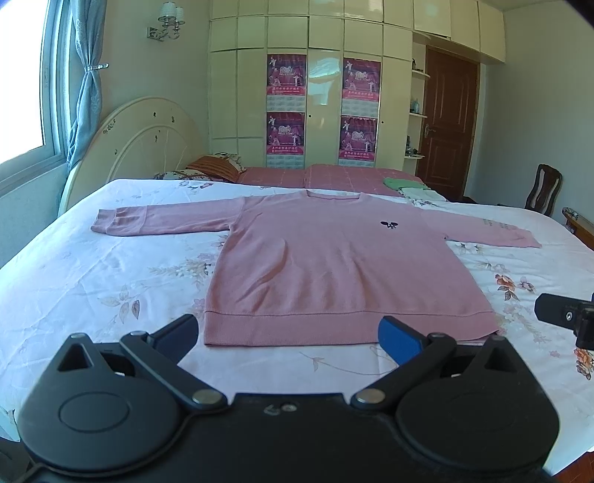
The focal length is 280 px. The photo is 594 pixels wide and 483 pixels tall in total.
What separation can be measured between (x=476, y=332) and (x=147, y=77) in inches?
78.09

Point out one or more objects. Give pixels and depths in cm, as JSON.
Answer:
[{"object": "bed", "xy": [111, 282], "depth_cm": 42.3}]

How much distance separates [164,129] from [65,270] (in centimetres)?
150.8

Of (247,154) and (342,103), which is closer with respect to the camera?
(342,103)

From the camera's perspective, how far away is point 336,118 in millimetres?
2504

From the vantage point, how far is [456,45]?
200.0 cm

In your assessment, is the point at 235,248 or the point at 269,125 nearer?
the point at 235,248

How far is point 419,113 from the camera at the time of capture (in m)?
2.653

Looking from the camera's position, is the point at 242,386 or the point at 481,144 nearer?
the point at 242,386

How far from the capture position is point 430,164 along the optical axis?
3050 mm

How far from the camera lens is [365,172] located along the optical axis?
6.837 feet

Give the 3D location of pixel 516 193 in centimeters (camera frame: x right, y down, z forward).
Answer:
(247.2, -65.6, 222.7)

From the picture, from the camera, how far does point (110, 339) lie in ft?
1.043

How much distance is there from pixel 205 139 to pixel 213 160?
642mm

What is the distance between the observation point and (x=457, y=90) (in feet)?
8.310

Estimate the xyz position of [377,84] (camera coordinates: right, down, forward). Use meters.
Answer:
(0.864, -1.673, 2.287)

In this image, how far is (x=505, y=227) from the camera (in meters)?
0.669

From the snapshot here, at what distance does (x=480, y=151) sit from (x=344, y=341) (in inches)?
147.18
